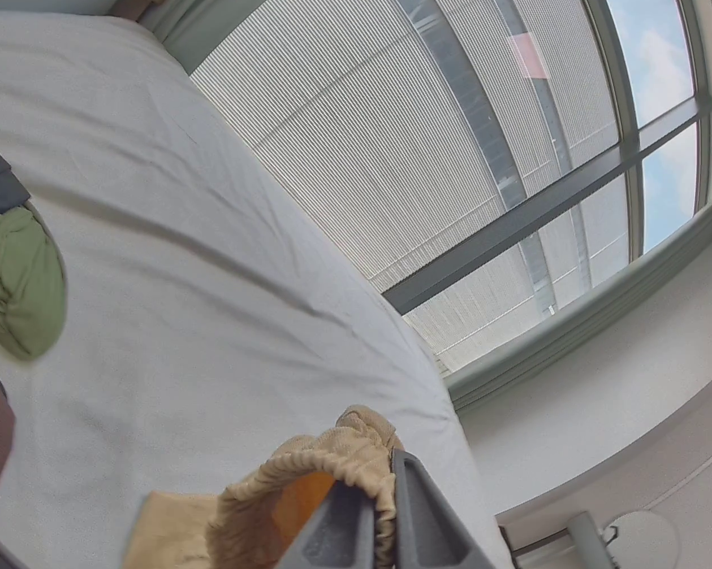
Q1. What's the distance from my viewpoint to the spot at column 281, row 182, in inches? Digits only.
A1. 45.3

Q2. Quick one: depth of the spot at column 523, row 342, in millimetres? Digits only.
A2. 1627

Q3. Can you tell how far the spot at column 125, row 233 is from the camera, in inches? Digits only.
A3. 12.8

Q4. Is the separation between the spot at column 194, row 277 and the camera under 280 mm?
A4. No

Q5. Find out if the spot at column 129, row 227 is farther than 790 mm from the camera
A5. No

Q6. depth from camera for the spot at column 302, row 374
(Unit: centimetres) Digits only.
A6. 49.4

